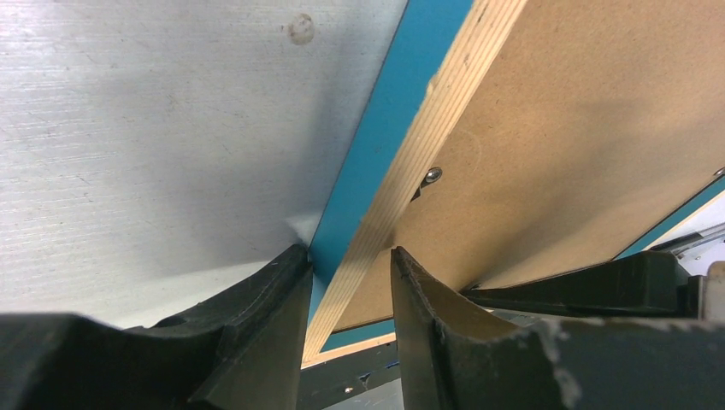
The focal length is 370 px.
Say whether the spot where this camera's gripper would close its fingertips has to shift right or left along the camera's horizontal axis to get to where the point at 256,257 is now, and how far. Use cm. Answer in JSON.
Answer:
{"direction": "left", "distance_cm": 3.5}

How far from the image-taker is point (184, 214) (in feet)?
0.364

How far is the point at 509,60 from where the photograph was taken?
110 mm

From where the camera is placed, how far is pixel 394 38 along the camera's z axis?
3.71 inches

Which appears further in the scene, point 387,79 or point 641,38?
point 641,38

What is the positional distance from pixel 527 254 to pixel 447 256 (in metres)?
0.086

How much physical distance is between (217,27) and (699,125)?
0.260m

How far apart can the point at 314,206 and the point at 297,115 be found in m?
0.040

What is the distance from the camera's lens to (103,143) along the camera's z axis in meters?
0.085

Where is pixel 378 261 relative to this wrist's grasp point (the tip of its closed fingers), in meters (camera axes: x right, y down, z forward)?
(0.013, 0.006, 0.015)

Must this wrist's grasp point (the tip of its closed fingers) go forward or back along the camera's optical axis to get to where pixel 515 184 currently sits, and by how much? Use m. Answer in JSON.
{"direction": "forward", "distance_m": 0.020}

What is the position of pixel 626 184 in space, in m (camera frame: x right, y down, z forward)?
(0.167, -0.016, 0.230)

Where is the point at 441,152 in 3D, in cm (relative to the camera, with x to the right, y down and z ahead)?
(2.8, -2.0, 12.9)

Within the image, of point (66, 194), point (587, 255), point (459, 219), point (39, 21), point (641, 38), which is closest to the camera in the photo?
point (39, 21)

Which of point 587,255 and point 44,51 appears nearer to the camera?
point 44,51

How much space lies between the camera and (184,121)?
0.089 meters

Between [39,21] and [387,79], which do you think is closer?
[39,21]

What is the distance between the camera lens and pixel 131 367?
42 millimetres

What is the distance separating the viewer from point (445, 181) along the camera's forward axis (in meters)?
0.144

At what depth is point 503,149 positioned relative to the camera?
14.5cm

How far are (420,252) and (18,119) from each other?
150mm

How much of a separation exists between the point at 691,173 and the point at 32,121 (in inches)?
14.32

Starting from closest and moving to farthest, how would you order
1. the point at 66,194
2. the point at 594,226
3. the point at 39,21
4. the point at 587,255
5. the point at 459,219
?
the point at 39,21 → the point at 66,194 → the point at 459,219 → the point at 594,226 → the point at 587,255

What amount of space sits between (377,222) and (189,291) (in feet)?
0.258

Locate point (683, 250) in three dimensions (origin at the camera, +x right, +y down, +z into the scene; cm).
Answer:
(46.0, 5.8, 52.0)

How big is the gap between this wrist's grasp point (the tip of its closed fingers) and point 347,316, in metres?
0.061

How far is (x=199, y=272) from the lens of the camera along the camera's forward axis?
13.4cm
